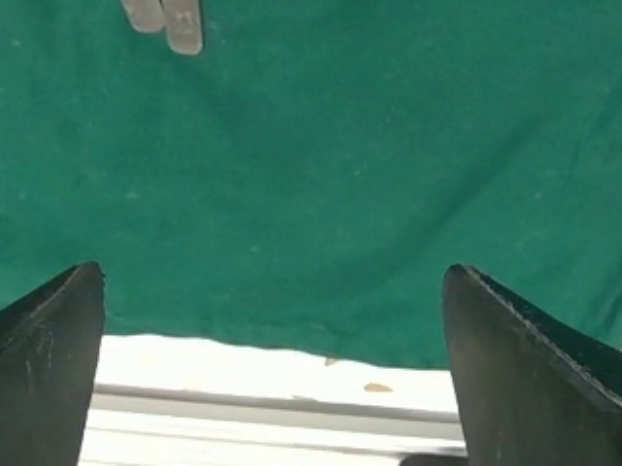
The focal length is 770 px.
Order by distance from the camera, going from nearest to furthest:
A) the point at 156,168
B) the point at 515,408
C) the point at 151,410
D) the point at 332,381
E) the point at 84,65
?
the point at 515,408 < the point at 84,65 < the point at 156,168 < the point at 332,381 < the point at 151,410

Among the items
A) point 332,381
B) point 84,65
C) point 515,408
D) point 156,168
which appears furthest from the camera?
point 332,381

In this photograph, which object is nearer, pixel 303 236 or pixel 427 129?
pixel 427 129

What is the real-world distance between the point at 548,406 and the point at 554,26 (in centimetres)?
13.8

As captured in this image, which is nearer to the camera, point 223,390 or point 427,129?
point 427,129

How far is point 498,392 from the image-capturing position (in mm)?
115

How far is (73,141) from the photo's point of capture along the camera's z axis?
243mm

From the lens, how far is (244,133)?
0.236m

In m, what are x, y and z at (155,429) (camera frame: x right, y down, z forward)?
(-0.073, 0.091, 0.360)

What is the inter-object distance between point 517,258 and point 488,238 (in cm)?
1.3

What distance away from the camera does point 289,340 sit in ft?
0.987

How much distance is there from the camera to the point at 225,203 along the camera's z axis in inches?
10.03

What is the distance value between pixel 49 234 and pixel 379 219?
4.55 inches

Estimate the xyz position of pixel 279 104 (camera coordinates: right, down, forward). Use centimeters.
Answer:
(-0.9, -3.9, 22.8)

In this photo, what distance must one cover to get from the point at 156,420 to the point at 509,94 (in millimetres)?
225

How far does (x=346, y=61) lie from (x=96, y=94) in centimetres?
7.7

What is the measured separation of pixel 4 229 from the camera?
26.8cm

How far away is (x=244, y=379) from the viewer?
12.96 inches

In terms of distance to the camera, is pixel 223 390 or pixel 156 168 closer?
pixel 156 168

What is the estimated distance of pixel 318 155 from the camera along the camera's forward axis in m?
0.239

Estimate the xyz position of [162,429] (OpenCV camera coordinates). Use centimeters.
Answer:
(-6.9, 9.1, 36.0)

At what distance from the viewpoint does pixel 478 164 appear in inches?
9.32

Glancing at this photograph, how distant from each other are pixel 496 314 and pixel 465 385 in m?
0.023
